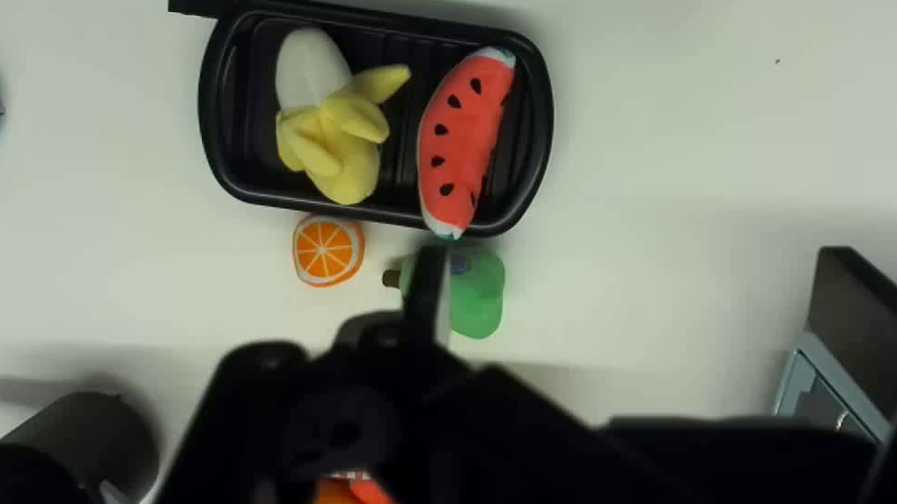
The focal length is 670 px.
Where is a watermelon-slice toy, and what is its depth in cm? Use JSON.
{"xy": [463, 140], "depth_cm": 46.6}
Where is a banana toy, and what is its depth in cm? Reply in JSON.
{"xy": [335, 126], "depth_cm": 46.6}
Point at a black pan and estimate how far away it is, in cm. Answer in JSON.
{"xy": [386, 26], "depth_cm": 47.5}
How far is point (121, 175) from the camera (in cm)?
53.3
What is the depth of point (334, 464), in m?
0.114
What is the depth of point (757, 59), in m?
0.500
